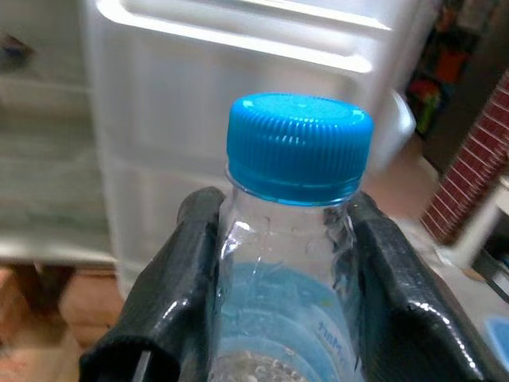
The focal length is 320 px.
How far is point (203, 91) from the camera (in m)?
0.441
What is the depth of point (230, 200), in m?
0.080
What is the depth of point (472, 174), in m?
1.290
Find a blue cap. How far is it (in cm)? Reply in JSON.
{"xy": [297, 149], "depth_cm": 6.1}
